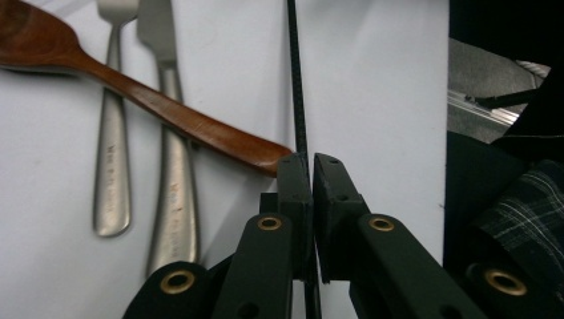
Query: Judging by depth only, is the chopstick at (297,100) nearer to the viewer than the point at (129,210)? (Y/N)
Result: N
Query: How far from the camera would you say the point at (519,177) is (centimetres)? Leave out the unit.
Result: 26.2
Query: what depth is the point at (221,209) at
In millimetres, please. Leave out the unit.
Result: 121
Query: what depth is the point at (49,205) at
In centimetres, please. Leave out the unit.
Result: 11.1
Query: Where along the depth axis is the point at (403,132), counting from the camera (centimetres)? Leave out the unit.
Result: 16.3
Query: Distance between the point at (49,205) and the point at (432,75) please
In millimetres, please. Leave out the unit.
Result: 224
